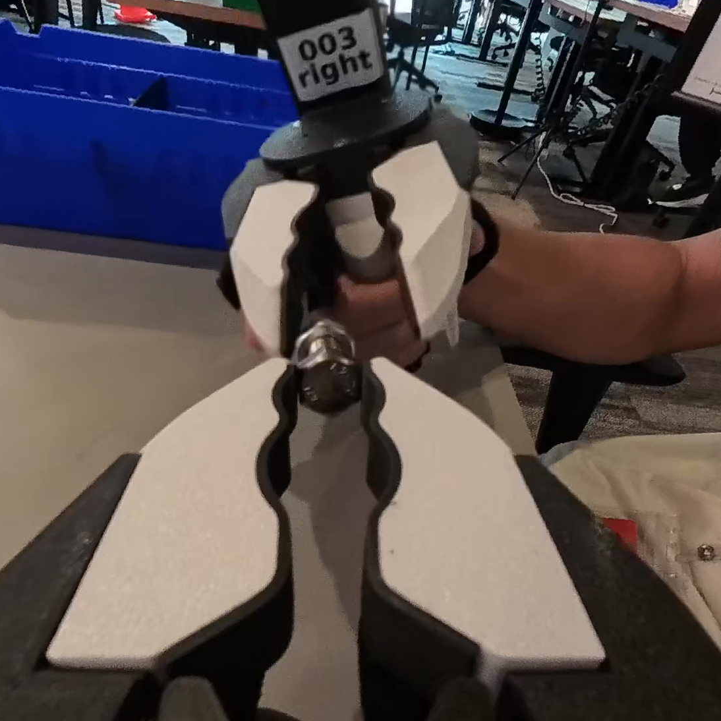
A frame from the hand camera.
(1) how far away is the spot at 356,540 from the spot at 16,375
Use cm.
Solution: Approx. 21.3 cm
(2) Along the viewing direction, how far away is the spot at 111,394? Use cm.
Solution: Approx. 29.2 cm
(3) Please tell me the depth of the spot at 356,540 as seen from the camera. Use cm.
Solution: Approx. 24.5 cm
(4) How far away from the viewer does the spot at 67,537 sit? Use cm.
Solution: Approx. 7.4 cm
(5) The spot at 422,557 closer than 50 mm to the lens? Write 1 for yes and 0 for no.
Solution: 0
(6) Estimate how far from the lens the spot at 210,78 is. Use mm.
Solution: Approx. 535 mm
